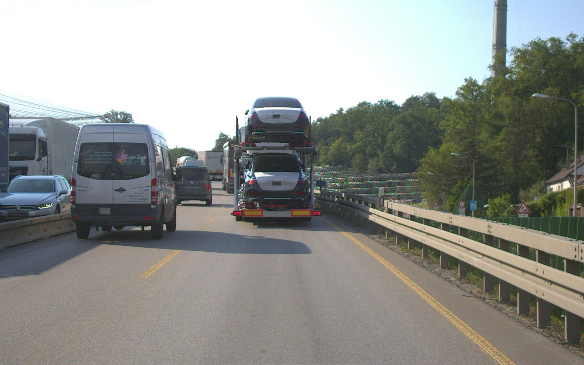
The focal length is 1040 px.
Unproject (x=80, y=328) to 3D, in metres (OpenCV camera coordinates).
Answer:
(-2.03, 1.44, 10.12)

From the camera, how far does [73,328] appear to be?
1020 cm

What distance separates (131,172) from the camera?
22477mm

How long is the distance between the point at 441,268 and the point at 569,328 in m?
6.85

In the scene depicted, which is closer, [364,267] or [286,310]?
[286,310]

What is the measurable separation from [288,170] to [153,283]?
51.4ft

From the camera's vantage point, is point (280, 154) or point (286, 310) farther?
point (280, 154)

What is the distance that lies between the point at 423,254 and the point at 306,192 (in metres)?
9.74

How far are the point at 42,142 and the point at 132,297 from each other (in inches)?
1308

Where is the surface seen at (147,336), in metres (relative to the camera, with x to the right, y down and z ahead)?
(-1.32, 1.45, 9.66)

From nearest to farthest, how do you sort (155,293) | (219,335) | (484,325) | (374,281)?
1. (219,335)
2. (484,325)
3. (155,293)
4. (374,281)

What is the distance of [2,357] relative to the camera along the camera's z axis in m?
8.49

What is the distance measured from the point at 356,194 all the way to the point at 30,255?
18639 mm

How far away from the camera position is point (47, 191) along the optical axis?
2910 centimetres

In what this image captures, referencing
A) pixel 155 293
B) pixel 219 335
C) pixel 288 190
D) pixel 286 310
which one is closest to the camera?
pixel 219 335

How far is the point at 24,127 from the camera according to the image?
4382 cm

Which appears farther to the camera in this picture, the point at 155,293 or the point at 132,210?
the point at 132,210

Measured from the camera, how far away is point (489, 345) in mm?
9240

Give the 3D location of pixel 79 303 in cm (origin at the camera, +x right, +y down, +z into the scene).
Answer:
(-245, 144, 1214)

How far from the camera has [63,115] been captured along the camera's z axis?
4657 cm

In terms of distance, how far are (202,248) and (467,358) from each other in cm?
1277

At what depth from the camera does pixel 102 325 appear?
10333mm

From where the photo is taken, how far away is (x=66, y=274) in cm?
1543
